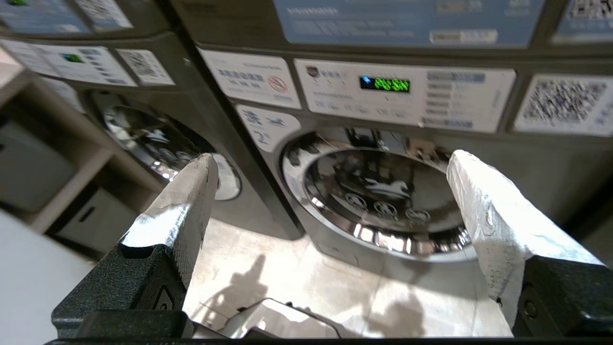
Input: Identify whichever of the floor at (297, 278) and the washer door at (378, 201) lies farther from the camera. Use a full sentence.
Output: Looking at the floor at (297, 278) and the washer door at (378, 201), the one further back is the floor.
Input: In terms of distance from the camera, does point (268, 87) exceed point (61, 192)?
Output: No.
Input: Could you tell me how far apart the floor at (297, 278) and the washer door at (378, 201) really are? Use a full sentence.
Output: A straight line from the floor at (297, 278) to the washer door at (378, 201) would be 684 millimeters long.
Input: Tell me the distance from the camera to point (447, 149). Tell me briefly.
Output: Along the camera's viewing axis, point (447, 149) is 496 millimeters out.
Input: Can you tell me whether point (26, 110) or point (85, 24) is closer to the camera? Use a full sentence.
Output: In this photo, of point (26, 110) and point (85, 24), the one closer to the camera is point (85, 24).
